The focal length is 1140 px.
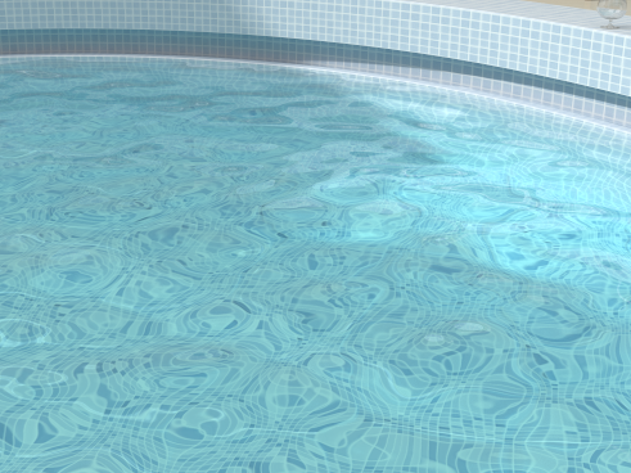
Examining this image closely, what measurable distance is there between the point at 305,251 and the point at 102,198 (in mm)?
712

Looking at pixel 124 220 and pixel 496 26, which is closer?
pixel 124 220

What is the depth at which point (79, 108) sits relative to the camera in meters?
4.29

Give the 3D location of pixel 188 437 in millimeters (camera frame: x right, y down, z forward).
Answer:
(-225, 355, 2008)

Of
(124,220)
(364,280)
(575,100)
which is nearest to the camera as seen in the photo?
(364,280)

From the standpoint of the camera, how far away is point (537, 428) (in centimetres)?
208

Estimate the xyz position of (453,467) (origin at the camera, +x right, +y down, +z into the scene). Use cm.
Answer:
(23, 39, 194)

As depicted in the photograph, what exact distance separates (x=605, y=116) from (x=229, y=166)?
150 cm

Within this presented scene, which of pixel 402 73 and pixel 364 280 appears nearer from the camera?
pixel 364 280

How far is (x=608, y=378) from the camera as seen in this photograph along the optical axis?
7.45ft

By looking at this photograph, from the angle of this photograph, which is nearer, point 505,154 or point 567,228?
point 567,228

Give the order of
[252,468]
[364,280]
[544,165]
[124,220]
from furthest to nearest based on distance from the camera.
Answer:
1. [544,165]
2. [124,220]
3. [364,280]
4. [252,468]

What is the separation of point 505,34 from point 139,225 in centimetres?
196

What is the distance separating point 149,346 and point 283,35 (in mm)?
2905

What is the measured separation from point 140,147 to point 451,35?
1.47 m

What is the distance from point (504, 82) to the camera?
4.59m

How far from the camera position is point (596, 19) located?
4281mm

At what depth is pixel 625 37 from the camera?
3.98m

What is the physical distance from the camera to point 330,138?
394cm

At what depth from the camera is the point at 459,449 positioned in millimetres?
2000

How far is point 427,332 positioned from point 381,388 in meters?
0.29

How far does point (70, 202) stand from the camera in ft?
10.6

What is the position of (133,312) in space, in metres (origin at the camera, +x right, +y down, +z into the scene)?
(-0.40, 0.17, 2.51)
